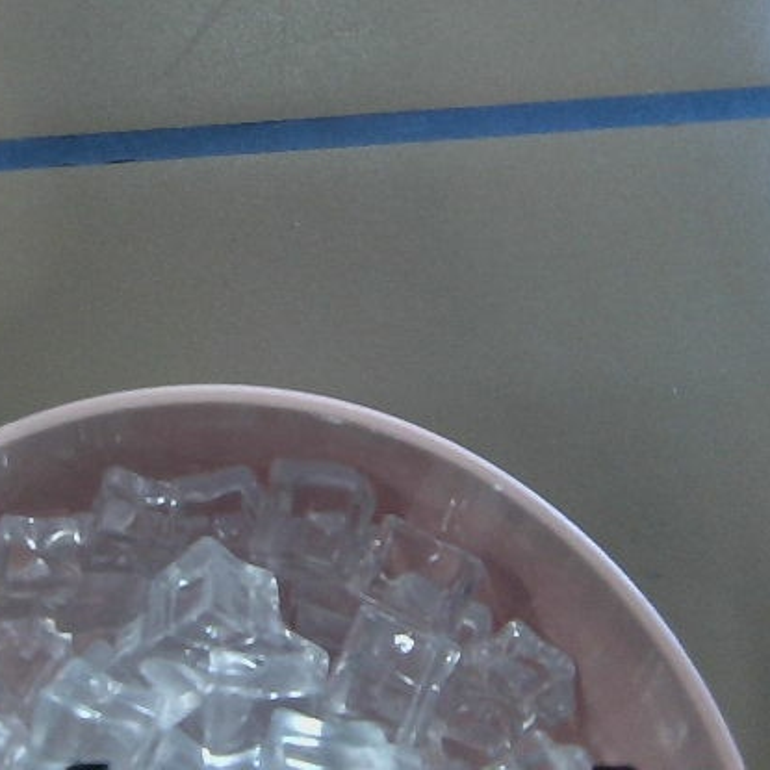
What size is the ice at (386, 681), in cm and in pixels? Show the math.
True size ≈ 2.2 cm
Endpoints: (369, 719), (411, 626)
Size in pixels = √((411 - 369)² + (719 - 626)²) = 102 px
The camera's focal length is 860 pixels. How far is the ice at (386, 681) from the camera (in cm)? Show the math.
Depth = focal length × true size / size in pixels = 860 × 2.2 / 102 = 18.5 cm
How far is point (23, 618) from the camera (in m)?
0.21
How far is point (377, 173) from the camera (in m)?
0.27
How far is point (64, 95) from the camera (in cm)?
27.0
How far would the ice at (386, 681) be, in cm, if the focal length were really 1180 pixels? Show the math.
Depth = focal length × true size / size in pixels = 1180 × 2.2 / 102 = 25.5 cm
